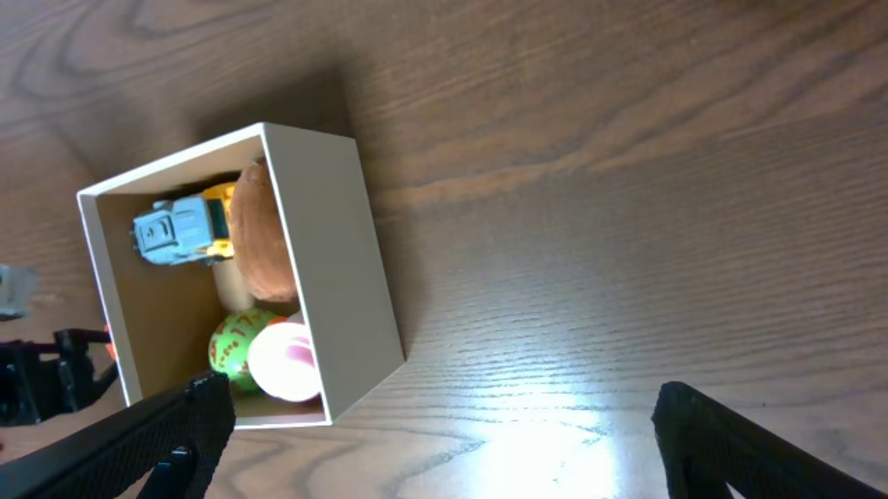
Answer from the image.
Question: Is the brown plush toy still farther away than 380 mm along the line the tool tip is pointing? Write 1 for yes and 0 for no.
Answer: 0

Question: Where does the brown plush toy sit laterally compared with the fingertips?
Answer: left by 121 mm

